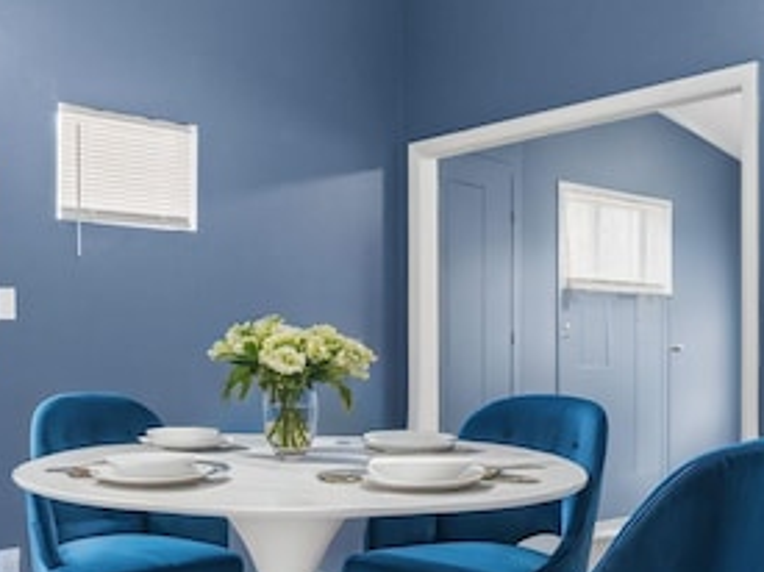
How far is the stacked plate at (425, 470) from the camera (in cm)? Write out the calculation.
Edges: (363, 472), (486, 475)
Real size ~ 20.8 cm
Size in the image = sqrt((486 - 363)**2 + (475 - 472)**2) = 123 px
Focal length ~ 1000 px
Distance from the camera = focal length * real size / size in the image = 1000 * 20.8 / 123 = 169.1 cm
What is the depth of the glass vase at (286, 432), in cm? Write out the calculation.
Edges: (303, 389), (303, 453)
Real size ~ 13.9 cm
Size in the image = 453 - 389 = 64 px
Distance from the camera = focal length * real size / size in the image = 1000 * 13.9 / 64 = 217.2 cm
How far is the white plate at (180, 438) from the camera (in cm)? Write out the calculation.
Edges: (140, 438), (229, 438)
Real size ~ 20.4 cm
Size in the image = 229 - 140 = 89 px
Distance from the camera = focal length * real size / size in the image = 1000 * 20.4 / 89 = 229.2 cm
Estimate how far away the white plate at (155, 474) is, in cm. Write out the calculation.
Edges: (88, 472), (220, 472)
Real size ~ 22.9 cm
Size in the image = 220 - 88 = 132 px
Distance from the camera = focal length * real size / size in the image = 1000 * 22.9 / 132 = 173.5 cm
